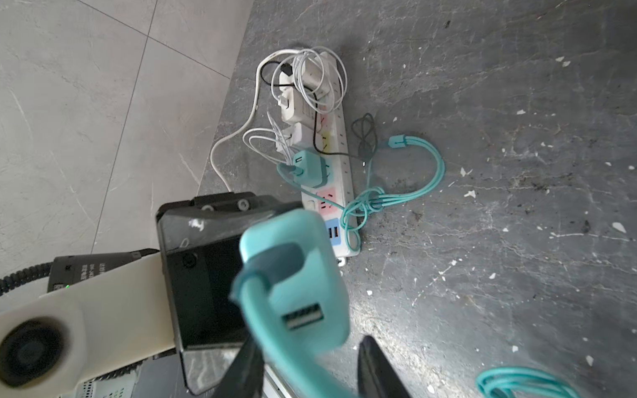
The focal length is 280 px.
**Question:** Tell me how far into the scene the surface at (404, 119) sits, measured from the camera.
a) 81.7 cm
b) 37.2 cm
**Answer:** b)

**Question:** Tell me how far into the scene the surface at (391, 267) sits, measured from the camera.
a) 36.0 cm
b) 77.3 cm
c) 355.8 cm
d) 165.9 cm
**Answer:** a)

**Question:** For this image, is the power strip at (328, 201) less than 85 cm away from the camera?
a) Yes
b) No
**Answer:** a)

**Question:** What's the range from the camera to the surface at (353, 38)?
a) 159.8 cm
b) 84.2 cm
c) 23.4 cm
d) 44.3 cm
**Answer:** d)

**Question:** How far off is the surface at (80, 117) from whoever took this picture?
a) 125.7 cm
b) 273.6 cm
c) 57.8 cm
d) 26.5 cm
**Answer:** c)

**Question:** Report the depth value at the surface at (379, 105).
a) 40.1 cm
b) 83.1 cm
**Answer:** a)

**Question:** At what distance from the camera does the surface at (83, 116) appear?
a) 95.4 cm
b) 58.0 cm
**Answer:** b)

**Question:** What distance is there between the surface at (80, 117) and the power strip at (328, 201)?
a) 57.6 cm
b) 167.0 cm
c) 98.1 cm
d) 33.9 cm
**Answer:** a)

